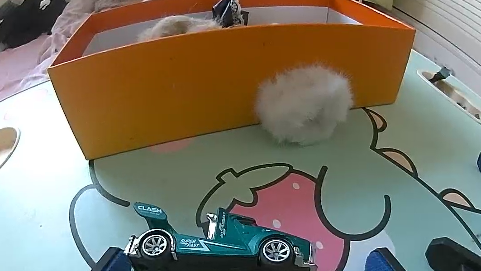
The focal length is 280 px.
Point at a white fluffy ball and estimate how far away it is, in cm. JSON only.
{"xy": [305, 104], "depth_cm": 14.9}
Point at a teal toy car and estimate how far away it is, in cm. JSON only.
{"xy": [221, 258], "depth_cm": 9.4}
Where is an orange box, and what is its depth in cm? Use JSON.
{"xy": [203, 81], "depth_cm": 14.5}
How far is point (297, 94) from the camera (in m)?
0.150
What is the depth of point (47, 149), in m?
0.169
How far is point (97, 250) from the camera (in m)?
0.121
